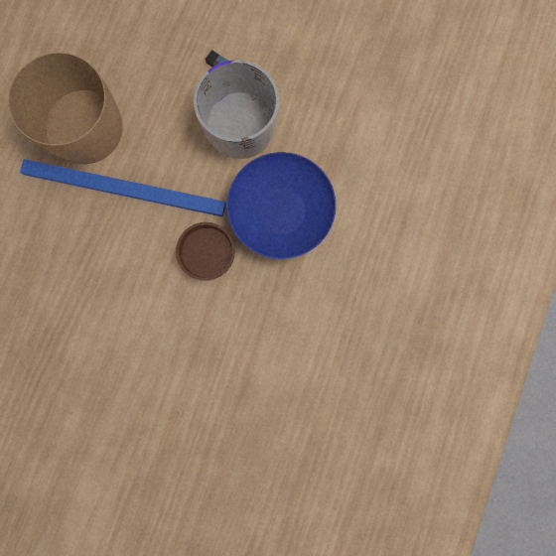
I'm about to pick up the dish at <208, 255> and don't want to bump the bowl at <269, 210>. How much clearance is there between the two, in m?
0.013
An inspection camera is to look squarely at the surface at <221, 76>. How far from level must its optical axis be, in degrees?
2
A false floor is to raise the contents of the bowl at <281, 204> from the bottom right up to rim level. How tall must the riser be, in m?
0.033
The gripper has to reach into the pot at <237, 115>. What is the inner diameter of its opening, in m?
0.099
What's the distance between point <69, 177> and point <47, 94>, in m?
0.113
